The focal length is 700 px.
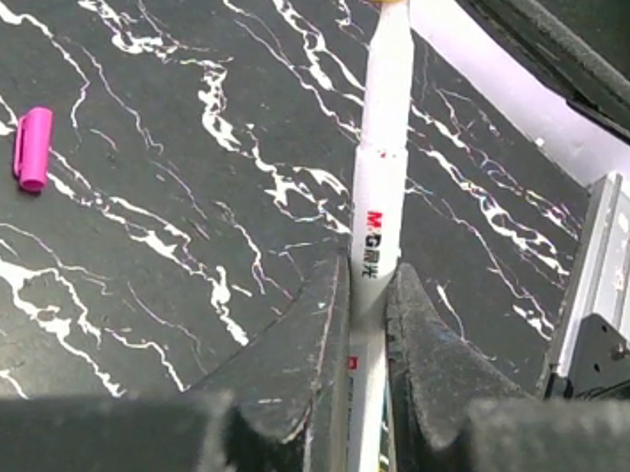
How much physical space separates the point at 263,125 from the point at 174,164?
73 millimetres

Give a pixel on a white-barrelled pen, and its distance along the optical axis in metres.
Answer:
(378, 188), 0.130 metres

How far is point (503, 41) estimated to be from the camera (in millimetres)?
146

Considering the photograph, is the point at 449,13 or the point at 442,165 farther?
the point at 449,13

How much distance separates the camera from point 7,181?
33.1cm

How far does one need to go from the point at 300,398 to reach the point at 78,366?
25.1 cm

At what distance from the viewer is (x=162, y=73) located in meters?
0.412

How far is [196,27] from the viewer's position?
446 mm

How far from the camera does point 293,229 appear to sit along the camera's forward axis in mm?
408

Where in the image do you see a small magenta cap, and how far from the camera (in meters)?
[32,148], 0.335 meters

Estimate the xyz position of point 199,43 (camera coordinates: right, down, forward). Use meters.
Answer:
(-0.072, -0.121, 0.440)

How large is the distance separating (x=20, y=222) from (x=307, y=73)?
229 millimetres

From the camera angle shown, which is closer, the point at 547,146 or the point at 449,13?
the point at 449,13

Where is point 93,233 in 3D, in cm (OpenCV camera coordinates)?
(-10.5, -0.2, 34.1)

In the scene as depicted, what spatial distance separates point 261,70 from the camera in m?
0.460

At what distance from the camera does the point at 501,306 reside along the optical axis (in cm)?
47.2

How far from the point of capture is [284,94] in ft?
1.508

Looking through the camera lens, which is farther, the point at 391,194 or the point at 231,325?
the point at 231,325

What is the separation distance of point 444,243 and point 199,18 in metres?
0.220
